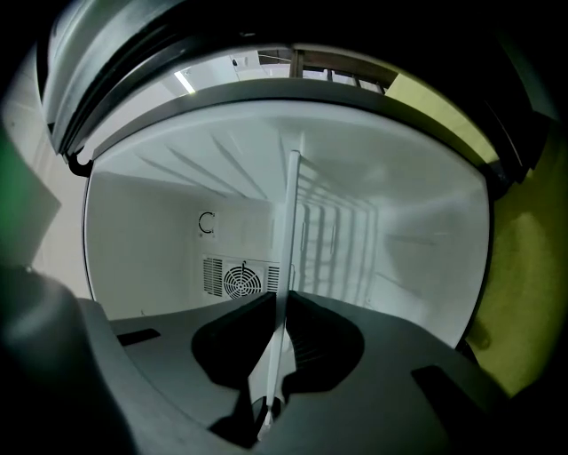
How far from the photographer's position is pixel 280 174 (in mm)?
128

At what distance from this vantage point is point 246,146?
92 mm

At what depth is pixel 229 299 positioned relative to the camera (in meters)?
0.26

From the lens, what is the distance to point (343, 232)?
0.803ft

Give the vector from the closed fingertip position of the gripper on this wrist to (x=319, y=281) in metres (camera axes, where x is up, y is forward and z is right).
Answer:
(-0.059, 0.142, 0.078)

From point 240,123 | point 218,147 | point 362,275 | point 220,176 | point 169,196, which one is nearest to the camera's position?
point 240,123

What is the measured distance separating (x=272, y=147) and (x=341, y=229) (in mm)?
205

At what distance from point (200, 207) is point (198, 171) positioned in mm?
166

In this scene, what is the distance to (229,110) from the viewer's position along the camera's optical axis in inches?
2.05

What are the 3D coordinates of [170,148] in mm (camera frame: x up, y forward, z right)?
(67, 88, -99)

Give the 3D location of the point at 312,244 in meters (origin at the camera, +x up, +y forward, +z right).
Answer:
(-0.038, 0.249, 0.057)

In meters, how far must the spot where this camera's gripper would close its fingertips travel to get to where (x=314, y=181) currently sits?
0.11

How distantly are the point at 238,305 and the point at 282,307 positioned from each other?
37mm

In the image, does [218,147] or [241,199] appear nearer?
[218,147]

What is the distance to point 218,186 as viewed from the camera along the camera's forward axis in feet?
0.52

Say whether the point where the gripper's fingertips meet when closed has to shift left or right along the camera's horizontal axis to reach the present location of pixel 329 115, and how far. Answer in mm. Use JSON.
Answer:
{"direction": "right", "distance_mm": 28}

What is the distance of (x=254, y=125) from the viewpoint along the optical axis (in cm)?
7.3

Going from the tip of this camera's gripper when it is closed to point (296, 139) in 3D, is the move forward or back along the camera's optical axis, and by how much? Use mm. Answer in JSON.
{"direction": "back", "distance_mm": 25}

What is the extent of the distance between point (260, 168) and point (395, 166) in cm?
12.2

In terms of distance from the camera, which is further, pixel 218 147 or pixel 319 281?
pixel 319 281

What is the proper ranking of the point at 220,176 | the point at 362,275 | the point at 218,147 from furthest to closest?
the point at 362,275 → the point at 220,176 → the point at 218,147

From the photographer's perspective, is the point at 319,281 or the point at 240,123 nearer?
the point at 240,123

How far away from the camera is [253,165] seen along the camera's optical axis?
11.5 centimetres

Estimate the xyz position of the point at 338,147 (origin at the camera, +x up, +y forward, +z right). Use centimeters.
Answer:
(5.5, 8.4, 4.0)

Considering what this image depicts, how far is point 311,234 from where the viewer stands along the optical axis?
248 mm

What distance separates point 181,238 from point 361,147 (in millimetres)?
316

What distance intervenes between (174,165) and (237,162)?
73mm
